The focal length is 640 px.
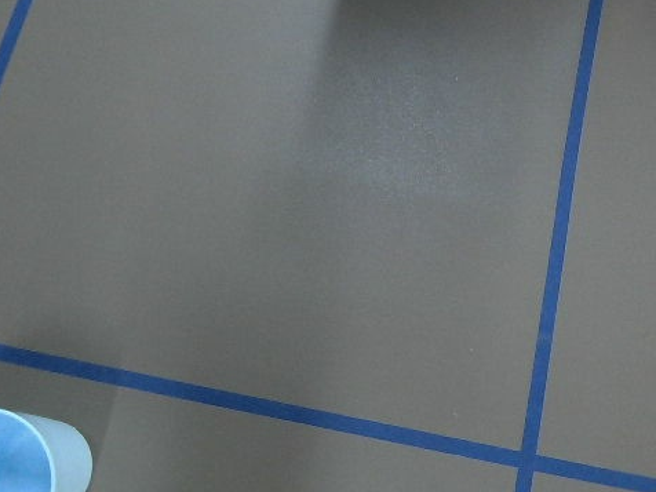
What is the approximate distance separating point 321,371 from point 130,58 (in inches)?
9.90

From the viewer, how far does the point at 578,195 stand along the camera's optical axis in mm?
427

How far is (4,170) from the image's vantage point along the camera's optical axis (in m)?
0.432

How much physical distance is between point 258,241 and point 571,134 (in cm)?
22.9

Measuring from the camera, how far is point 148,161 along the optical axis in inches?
17.05

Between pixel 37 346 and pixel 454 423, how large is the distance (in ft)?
0.869

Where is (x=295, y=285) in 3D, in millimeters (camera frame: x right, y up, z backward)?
(-21, -26, -416)

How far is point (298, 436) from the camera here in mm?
398

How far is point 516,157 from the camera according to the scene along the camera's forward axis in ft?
1.418

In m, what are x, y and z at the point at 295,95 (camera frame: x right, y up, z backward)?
(-0.022, 0.104, -0.442)

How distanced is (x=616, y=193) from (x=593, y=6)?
0.144m

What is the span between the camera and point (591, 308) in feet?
1.351

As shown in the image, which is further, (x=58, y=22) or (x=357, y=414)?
(x=58, y=22)

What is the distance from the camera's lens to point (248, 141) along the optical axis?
0.436 metres

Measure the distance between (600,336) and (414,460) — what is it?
146 mm

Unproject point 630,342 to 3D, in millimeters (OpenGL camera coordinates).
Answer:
(199, -64, -407)

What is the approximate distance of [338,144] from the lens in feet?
1.427

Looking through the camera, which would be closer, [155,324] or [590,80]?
[155,324]

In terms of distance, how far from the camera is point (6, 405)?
0.404 metres

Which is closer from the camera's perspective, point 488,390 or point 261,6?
point 488,390

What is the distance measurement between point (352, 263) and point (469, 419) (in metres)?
0.124
